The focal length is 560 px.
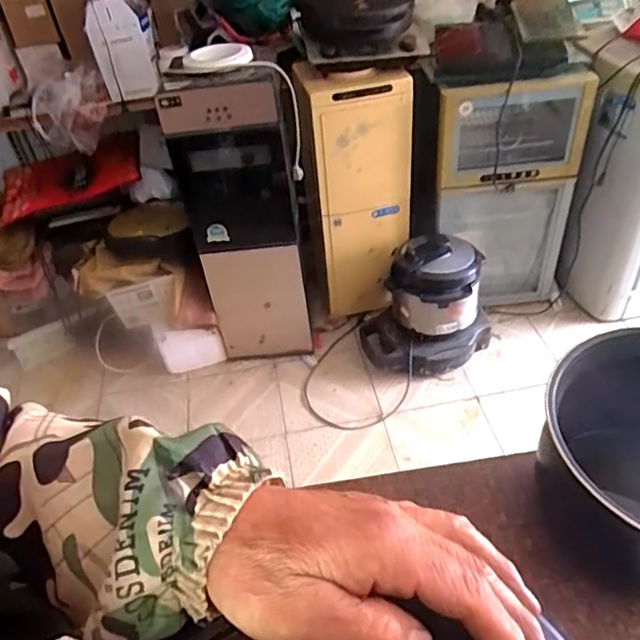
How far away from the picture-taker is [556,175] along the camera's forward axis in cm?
166.1

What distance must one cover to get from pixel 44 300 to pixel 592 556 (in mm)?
1923

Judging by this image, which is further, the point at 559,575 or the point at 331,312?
the point at 331,312

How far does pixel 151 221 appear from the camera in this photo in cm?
177.9

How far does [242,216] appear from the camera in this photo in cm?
178.6

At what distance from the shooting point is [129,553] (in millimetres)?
241

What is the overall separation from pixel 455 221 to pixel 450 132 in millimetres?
552

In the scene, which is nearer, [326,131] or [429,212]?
[326,131]

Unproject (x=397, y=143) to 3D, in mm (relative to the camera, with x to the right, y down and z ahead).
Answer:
(222, -505, 1612)

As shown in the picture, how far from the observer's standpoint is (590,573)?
0.567 m

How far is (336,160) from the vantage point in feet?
5.389

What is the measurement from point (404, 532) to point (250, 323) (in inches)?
64.67

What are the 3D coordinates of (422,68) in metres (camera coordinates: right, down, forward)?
(0.304, -0.742, 1.667)

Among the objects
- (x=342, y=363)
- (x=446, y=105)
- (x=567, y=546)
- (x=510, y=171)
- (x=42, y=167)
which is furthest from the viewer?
(x=42, y=167)

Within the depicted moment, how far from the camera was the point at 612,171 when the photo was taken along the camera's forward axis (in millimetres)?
1659

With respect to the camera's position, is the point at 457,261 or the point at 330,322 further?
the point at 330,322

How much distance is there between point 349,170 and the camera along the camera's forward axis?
166.2 centimetres

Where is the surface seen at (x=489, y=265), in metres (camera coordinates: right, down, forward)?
(0.616, -0.200, 2.055)

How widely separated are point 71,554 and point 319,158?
149.0 cm

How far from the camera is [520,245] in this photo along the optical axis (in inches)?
78.63

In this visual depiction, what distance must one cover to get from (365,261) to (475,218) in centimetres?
45.5

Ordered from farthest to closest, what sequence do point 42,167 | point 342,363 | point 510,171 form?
point 42,167, point 342,363, point 510,171

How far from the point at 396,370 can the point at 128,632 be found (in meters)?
1.586
